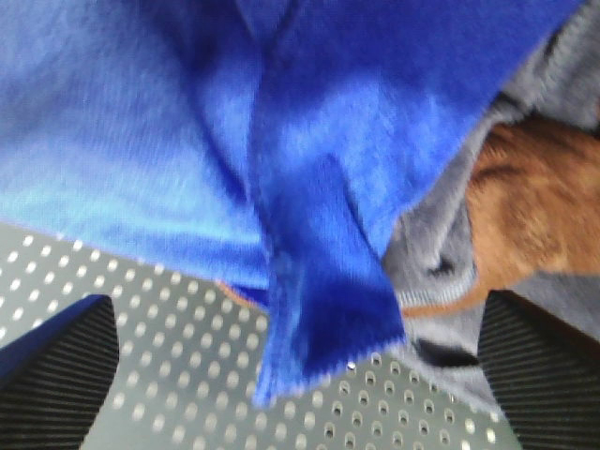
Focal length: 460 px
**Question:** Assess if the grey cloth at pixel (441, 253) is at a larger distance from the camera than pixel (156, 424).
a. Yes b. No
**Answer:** b. No

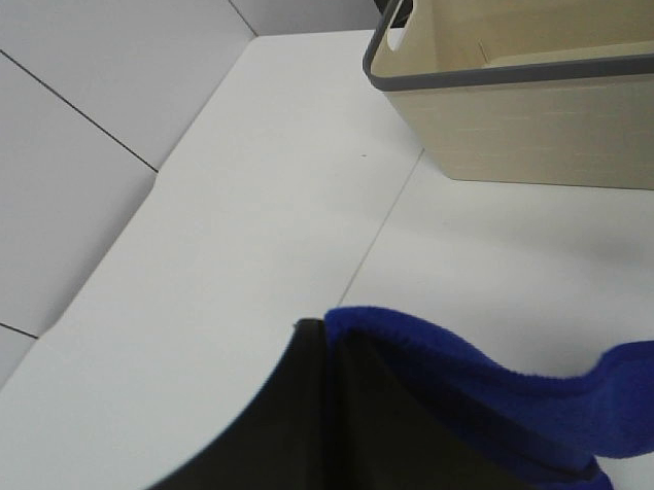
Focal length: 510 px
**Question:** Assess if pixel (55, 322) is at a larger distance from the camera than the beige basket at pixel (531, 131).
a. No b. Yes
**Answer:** b. Yes

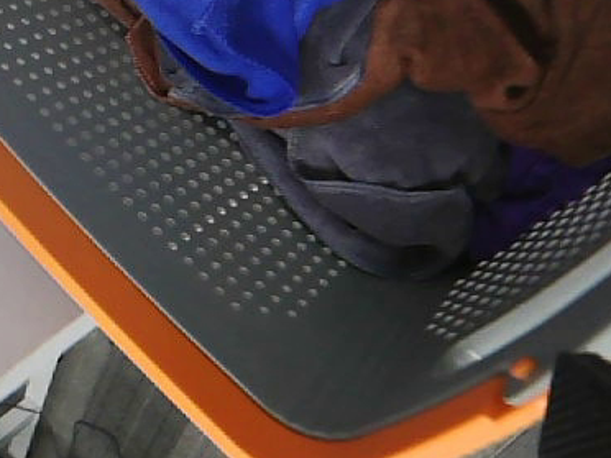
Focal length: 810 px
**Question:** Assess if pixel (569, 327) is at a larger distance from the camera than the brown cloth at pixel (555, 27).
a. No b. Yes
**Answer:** a. No

